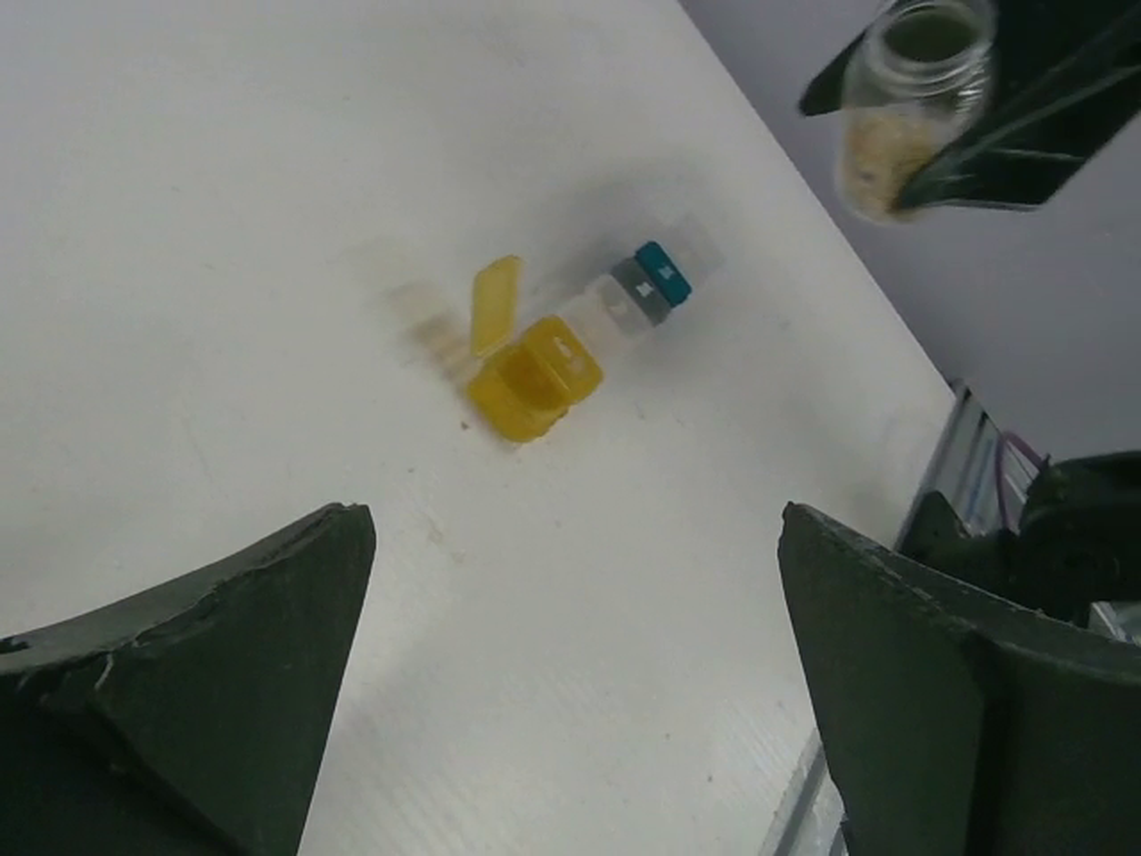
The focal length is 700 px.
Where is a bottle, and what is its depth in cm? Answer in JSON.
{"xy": [920, 70], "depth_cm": 22.8}
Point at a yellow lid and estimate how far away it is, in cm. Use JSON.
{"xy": [496, 284], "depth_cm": 28.7}
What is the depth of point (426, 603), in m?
0.263
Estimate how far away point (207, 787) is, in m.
0.085
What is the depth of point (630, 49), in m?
0.552
